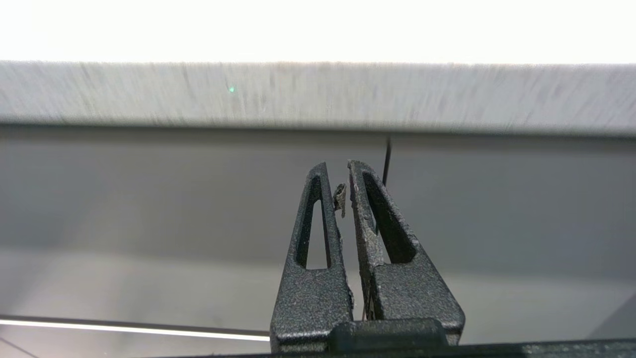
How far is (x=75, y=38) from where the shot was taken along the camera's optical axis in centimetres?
15.6

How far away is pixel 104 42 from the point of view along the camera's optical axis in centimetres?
15.3

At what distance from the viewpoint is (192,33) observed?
15.4 centimetres

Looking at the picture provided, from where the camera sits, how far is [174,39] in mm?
151

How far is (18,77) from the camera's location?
15.1cm

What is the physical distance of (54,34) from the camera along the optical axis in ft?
0.523

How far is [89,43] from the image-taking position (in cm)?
15.1

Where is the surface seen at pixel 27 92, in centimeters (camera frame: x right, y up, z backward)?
(-14.6, 4.4, -15.7)

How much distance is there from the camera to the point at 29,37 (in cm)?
15.9

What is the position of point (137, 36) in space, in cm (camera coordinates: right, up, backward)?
(-9.0, 7.1, -15.6)

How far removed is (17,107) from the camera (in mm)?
163
